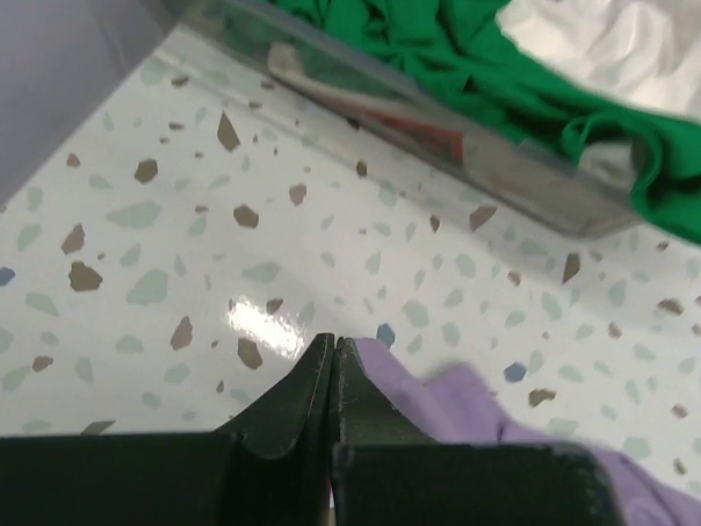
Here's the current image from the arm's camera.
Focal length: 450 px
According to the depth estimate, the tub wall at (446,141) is 29.1 centimeters from the camera.
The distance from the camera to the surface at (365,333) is 29.0 centimeters.
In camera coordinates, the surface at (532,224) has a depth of 32.9 centimeters.
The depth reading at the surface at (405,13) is 31.6 centimeters.
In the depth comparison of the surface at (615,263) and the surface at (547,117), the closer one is the surface at (547,117).
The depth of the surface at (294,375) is 10.7 centimeters.
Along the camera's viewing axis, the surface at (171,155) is 31.8 centimeters out.
